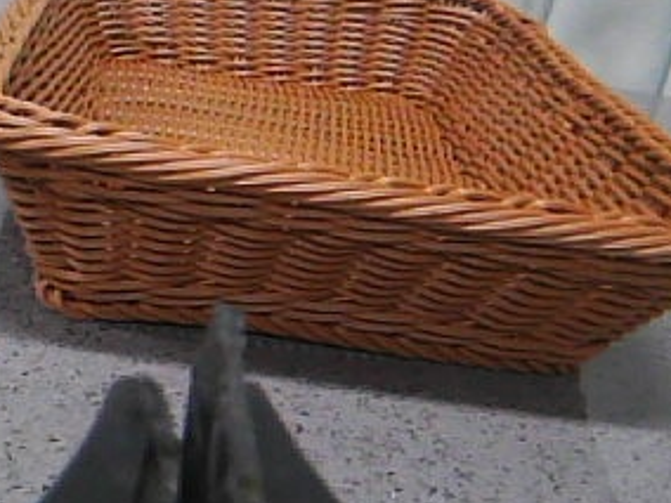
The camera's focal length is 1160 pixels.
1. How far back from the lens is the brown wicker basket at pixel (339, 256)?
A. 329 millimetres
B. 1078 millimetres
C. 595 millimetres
A
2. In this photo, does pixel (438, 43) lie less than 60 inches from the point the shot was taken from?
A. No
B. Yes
B
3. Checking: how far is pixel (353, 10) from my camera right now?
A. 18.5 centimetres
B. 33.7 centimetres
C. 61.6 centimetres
C
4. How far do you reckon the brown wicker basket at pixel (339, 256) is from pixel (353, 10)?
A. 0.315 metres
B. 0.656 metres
A
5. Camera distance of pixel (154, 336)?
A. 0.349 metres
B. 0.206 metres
A
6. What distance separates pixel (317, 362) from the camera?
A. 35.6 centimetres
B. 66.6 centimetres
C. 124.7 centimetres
A
